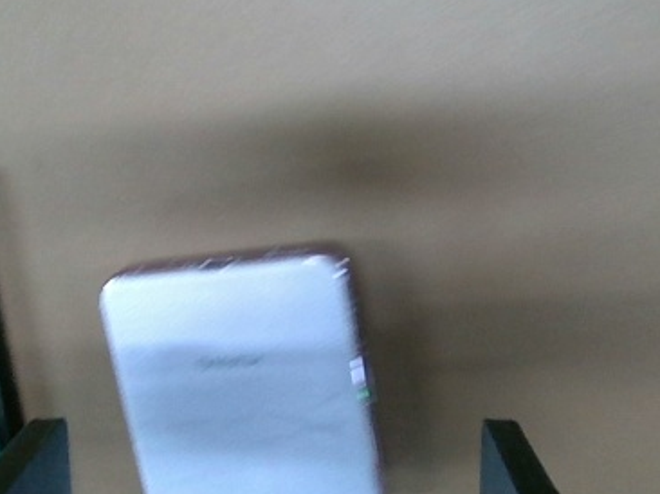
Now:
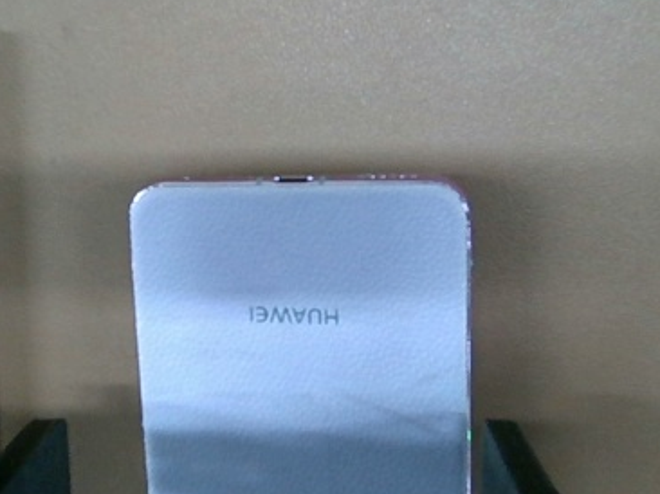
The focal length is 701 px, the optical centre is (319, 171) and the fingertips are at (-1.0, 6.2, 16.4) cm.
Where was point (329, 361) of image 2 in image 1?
[257, 393]
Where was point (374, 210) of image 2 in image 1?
[272, 284]
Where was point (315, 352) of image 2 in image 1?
[246, 387]
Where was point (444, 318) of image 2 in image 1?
[334, 355]
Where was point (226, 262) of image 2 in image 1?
[173, 330]
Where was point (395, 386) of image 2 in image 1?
[308, 405]
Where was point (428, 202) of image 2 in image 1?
[310, 275]
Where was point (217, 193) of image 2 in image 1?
[160, 281]
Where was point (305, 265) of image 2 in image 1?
[229, 328]
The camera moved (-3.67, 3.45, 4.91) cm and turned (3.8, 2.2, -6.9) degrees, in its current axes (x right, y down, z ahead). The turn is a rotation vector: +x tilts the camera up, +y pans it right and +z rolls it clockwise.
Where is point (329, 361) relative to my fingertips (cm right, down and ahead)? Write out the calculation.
In image 1: (257, 393)
Lens distortion: small
With the camera's turn undone = (257, 393) rotated by (-3.8, -2.2, 6.9) degrees = (198, 435)
Shift in x = 198 - 329 = -131 px
Pixels from centre = 198 - 319 = -121 px
Depth = (focal length * move right - pixels from centre * move ahead) / shift = (701 * (-3.67) - (-121) * 4.91) / (-131) = (-2572.67 - (-594.11)) / (-131) = -1978.56 / (-131) = 15.1 cm
Right of the camera = (x - centre x) * depth / focal length = (329 - 319) * 15.1 / 701 = 0.2 cm
Down from the camera = (y - centre y) * depth / focal length = (361 - 171) * 15.1 / 701 = 4.1 cm
Offset = (right, down, depth) - fingertips = (0.2, 4.1, 15.1) - (-1.0, 6.2, 16.4) = (1.2, -2.1, -1.3) cm
If I closed now, would that point be between the fingertips? no
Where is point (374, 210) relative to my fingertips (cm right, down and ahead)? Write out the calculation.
In image 1: (272, 284)
Lens distortion: small
With the camera's turn undone = (272, 284) rotated by (-3.8, -2.2, 6.9) degrees = (228, 324)
Shift in x = 228 - 374 = -146 px
Pixels from centre = 228 - 319 = -91 px
Depth = (focal length * move right - pixels from centre * move ahead) / shift = (701 * (-3.67) - (-91) * 4.91) / (-146) = (-2572.67 - (-446.81)) / (-146) = -2125.86 / (-146) = 14.6 cm
Right of the camera = (x - centre x) * depth / focal length = (374 - 319) * 14.6 / 701 = 1.1 cm
Down from the camera = (y - centre y) * depth / focal length = (210 - 171) * 14.6 / 701 = 0.8 cm
Offset = (right, down, depth) - fingertips = (1.1, 0.8, 14.6) - (-1.0, 6.2, 16.4) = (2.1, -5.4, -1.8) cm
If I closed now, would that point be between the fingertips? no
